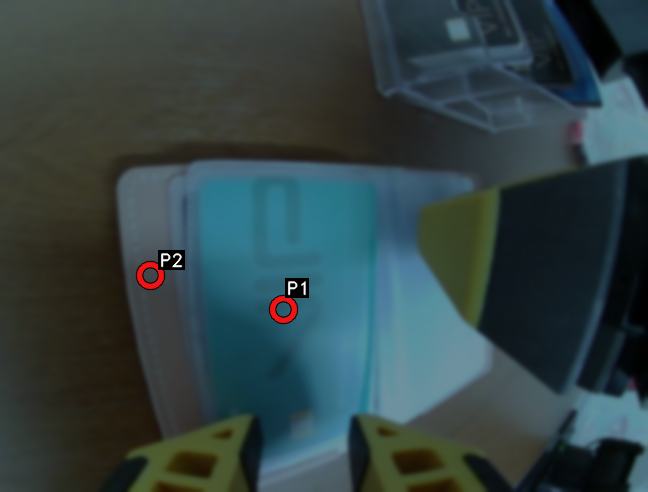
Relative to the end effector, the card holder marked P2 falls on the left.
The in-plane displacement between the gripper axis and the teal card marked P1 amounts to 10 mm left and 28 mm up.
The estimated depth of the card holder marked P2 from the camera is 80 mm.
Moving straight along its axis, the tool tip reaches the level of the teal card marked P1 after 19 mm.
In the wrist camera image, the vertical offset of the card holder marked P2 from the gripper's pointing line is 43 mm up.
